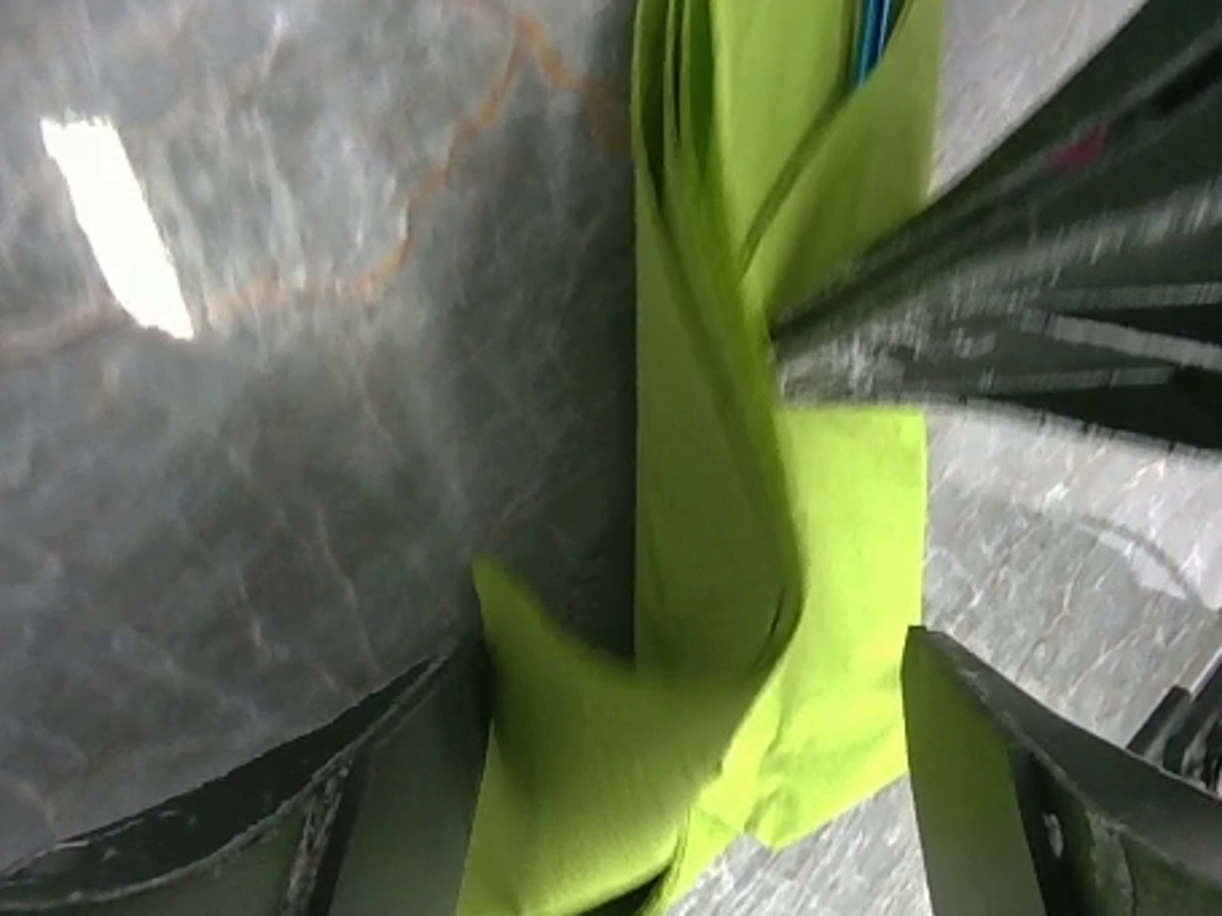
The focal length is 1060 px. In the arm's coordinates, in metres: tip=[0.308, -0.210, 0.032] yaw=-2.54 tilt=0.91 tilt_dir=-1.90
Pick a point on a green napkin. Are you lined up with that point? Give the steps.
Green napkin: at (772, 766)
Spot straight below the gripper: (693, 660)
Gap right in the picture ~ 0.040 m
Gap up in the picture ~ -0.047 m
Picture right, in the arm's axes = (cos(yaw), sin(yaw)) = (cos(-2.54), sin(-2.54)) = (-0.824, -0.566)
Picture up, in the arm's axes = (-sin(yaw), cos(yaw)) = (0.566, -0.824)
Move = gap right * picture right + gap up * picture up = 0.040 * (-0.824, -0.566) + (-0.047) * (0.566, -0.824) = (-0.060, 0.016) m
Target = tip + move = (0.308, -0.210) + (-0.060, 0.016) = (0.248, -0.194) m
Distance to move = sqrt((-0.060)**2 + 0.016**2) = 0.062 m
Lined up (within 0.02 m)? 0.062 >= 0.02, so no
